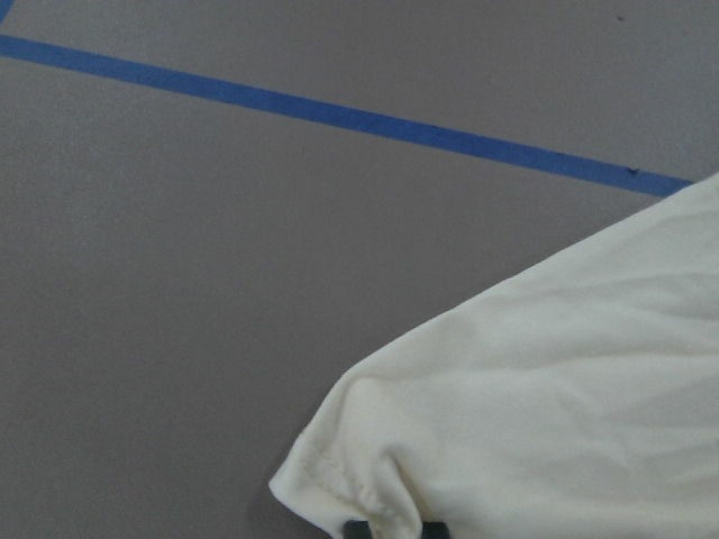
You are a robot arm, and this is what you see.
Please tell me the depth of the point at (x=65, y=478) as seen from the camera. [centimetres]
15.9 centimetres.
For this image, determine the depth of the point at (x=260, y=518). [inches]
6.2 inches.
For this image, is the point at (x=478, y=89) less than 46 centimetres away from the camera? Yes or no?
Yes.
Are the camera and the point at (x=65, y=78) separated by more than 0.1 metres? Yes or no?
Yes.
